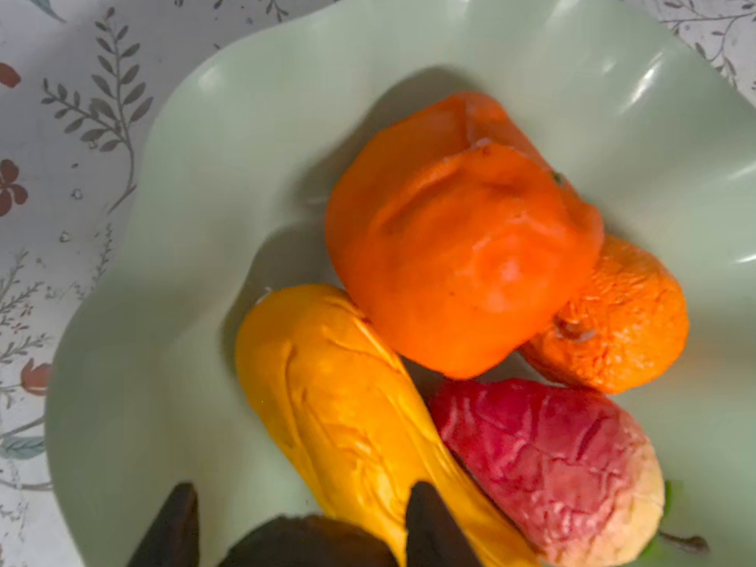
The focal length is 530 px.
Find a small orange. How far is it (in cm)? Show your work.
Pixel: (610, 340)
Edges: (574, 384), (665, 268)
Span in pixels = √((665 − 574)² + (384 − 268)²) = 147 px
Real span ≈ 4.4 cm
Distance = focal length × real span ÷ span in pixels = 530 × 4.4 ÷ 147 = 15.9 cm
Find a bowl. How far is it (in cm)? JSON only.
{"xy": [663, 144], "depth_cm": 16.6}
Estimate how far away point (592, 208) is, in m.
0.145
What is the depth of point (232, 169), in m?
0.142
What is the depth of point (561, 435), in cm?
15.5
